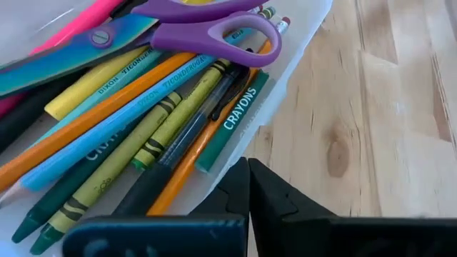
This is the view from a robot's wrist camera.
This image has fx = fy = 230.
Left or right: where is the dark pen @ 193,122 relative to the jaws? Left.
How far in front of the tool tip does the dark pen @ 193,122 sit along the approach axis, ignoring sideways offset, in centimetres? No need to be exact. 2 centimetres.
